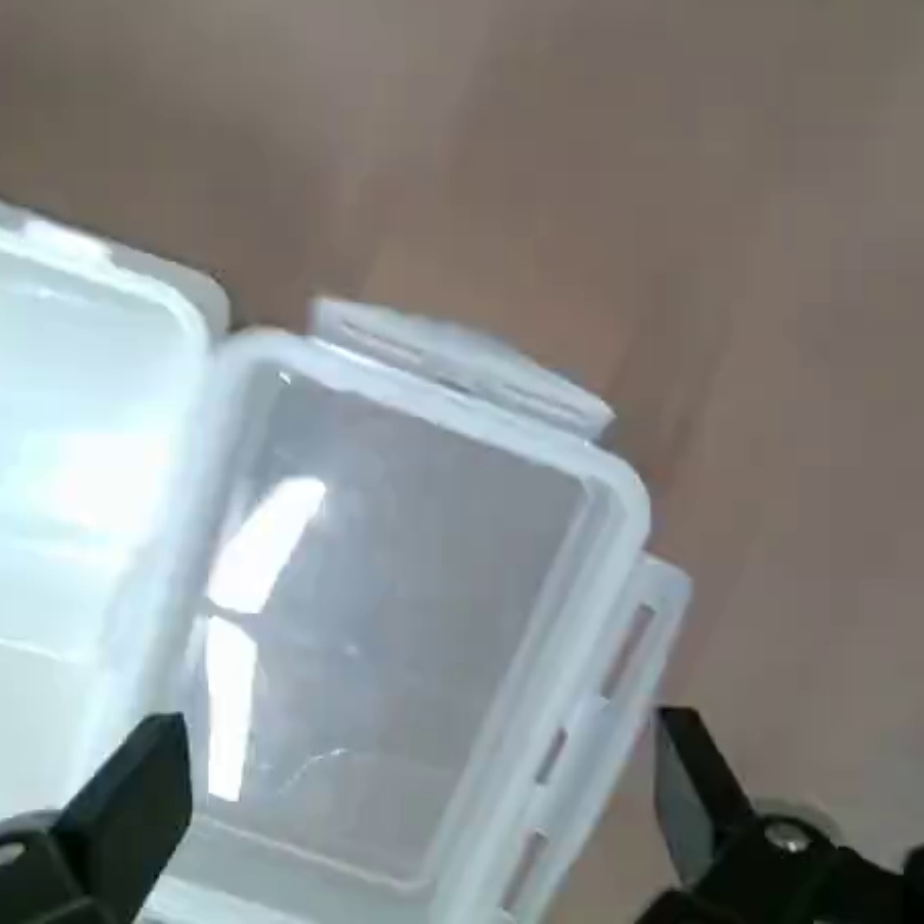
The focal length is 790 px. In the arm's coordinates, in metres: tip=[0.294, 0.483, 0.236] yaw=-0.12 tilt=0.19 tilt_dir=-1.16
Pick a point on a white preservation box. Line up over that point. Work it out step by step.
White preservation box: pixel (350, 544)
Going straight down, the gripper lands at: (408, 418)
Offset right in the picture: about -0.031 m
Offset up in the picture: about -0.063 m
Picture right, in the arm's axes = (cos(yaw), sin(yaw)) = (cos(-0.12), sin(-0.12)) = (0.993, -0.120)
Picture up, in the arm's axes = (-sin(yaw), cos(yaw)) = (0.120, 0.993)
Move = offset right * picture right + offset up * picture up = -0.031 * (0.993, -0.120) + (-0.063) * (0.120, 0.993) = (-0.038, -0.059) m
New position = tip + move = (0.294, 0.483) + (-0.038, -0.059) = (0.256, 0.424) m
Distance to move = sqrt((-0.038)^2 + (-0.059)^2) = 0.070 m
Lined up to begin with (within 0.02 m)? 0.070 >= 0.02, so no
